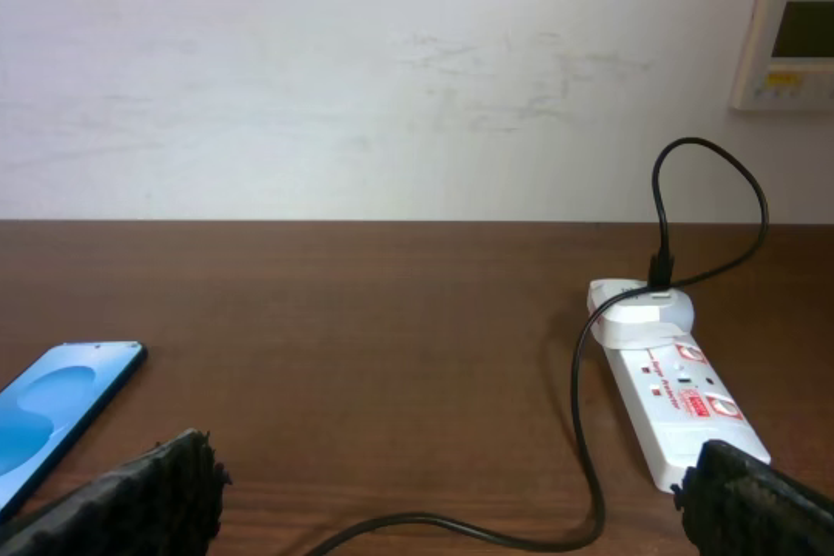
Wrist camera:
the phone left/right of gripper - Left.
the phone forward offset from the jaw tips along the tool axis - 17.5cm.
